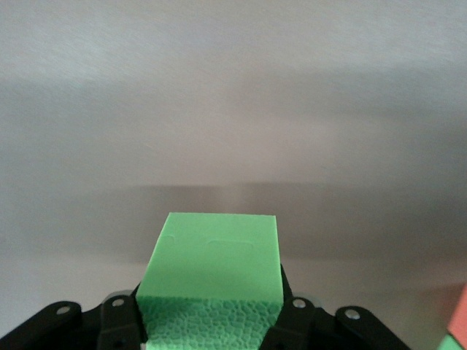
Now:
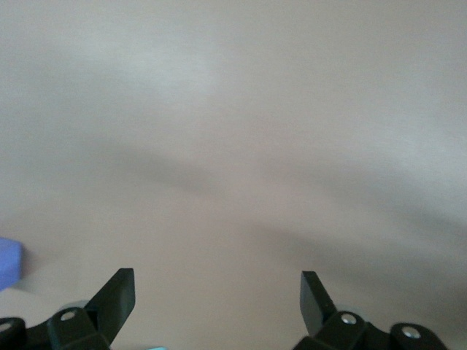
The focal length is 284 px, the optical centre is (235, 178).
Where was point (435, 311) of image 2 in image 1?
[403, 193]
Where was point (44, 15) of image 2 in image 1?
out of view
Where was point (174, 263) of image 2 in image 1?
[50, 259]
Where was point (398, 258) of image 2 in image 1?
[328, 139]
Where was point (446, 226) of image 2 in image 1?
[378, 63]
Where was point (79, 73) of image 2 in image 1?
out of view
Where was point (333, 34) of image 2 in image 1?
out of view
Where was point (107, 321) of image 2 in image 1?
on the gripper
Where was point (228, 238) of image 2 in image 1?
[94, 200]
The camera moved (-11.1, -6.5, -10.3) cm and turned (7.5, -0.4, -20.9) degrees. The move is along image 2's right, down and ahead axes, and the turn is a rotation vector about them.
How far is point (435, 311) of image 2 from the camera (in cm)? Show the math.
In image 1: (403, 193)
Lens distortion: small
Without the rotation = (403, 193) rotated by (-7.5, 0.4, 20.9) degrees = (387, 292)
Disparity in x = 387 - 435 = -48 px
Pixels from centre = 387 - 235 = 152 px
Depth = (focal length * move right - pixels from centre * move ahead) / disparity = (284 * (-11.1) - 152 * (-10.3)) / (-48) = (-3152.4 - (-1565.6)) / (-48) = -1586.8 / (-48) = 33.1 cm
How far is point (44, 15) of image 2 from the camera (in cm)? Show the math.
In image 1: out of view, so can't triangulate
Depth by eye ≈ 30.9 cm
